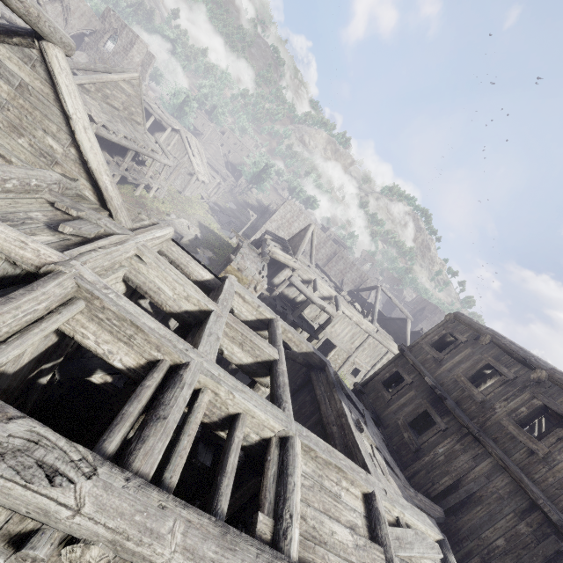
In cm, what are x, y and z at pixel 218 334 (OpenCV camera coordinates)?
(-128, 108, 573)

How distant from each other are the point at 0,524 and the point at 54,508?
1.85ft

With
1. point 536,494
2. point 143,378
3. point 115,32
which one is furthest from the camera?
point 115,32

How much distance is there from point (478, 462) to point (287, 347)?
702cm

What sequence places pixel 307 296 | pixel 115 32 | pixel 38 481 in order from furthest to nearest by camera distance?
pixel 115 32
pixel 307 296
pixel 38 481

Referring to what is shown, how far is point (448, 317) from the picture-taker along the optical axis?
12.8 meters

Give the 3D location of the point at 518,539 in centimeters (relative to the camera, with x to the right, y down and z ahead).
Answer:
(553, 602, 656)

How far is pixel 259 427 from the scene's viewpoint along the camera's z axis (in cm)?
488

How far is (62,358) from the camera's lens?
18.7ft

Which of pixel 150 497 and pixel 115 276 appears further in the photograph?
pixel 115 276

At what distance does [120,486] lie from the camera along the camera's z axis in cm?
252

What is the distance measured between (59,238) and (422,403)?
12.1 m

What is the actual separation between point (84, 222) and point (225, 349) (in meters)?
3.95

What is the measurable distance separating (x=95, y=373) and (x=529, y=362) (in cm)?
1261

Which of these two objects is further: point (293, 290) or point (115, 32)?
point (115, 32)

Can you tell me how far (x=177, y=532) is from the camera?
2617mm

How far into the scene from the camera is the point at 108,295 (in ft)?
13.7

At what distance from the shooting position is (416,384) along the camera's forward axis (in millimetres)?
11555

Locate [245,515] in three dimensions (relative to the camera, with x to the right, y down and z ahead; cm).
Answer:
(-101, 662, 795)

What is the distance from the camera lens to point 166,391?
391cm

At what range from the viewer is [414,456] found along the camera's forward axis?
31.5 feet

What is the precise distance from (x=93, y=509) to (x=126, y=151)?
1146 inches
